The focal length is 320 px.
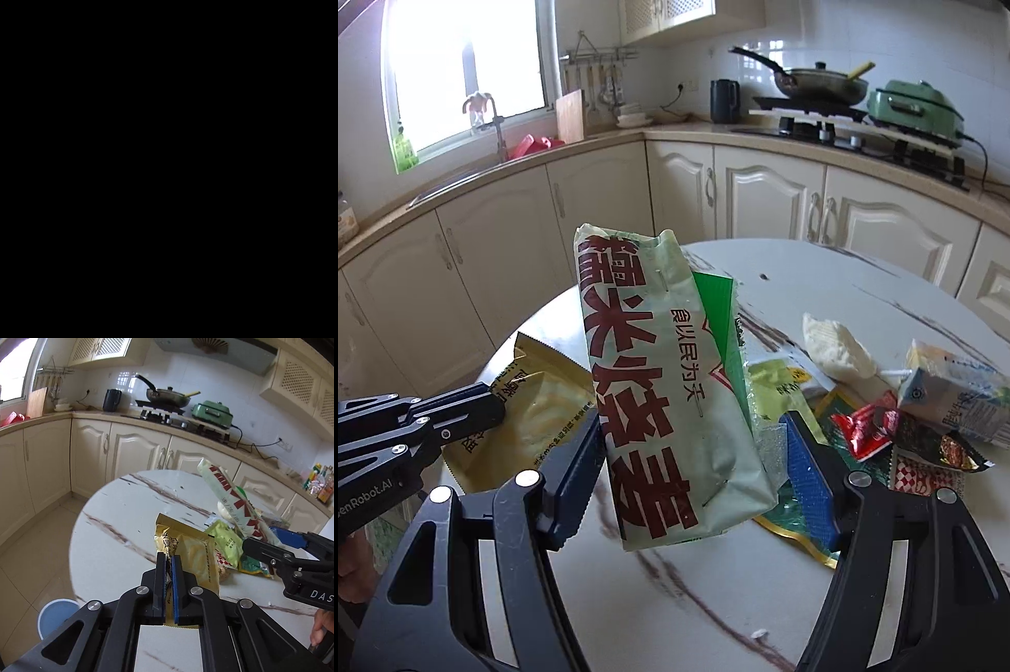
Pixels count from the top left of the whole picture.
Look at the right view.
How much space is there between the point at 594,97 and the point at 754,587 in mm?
1971

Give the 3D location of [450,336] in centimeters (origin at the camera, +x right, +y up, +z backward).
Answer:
(-90.1, -0.3, -106.3)

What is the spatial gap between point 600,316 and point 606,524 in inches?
5.11

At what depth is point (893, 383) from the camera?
0.22m

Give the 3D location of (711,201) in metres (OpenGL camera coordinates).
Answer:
(0.131, 0.477, -1.057)

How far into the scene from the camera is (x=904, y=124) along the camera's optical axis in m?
0.49

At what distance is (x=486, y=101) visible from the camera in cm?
96.5

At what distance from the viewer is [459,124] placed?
1098 millimetres

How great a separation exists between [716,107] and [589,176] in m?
0.71

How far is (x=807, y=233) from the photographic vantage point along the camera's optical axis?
80.8cm

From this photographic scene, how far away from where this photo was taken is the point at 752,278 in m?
0.34

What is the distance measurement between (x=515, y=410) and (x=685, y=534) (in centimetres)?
10.7

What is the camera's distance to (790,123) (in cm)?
84.8

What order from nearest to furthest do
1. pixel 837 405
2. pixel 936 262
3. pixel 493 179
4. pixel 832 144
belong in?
pixel 837 405 < pixel 936 262 < pixel 832 144 < pixel 493 179

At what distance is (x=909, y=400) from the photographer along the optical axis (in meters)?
0.18

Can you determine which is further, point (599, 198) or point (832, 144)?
point (599, 198)

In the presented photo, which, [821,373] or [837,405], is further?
[821,373]
